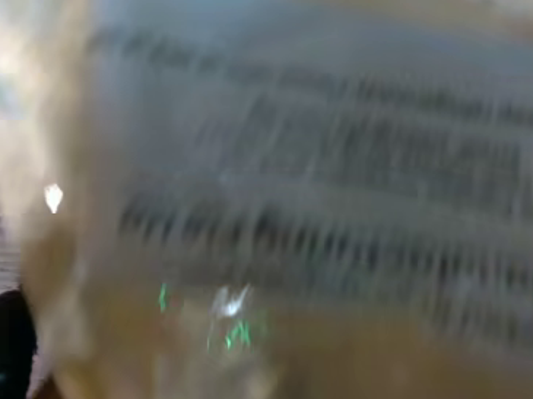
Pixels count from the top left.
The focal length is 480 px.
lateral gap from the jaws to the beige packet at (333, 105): Right by 0.021 m.
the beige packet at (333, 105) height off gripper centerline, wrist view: Up by 0.038 m.
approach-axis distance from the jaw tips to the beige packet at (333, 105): 0.018 m.
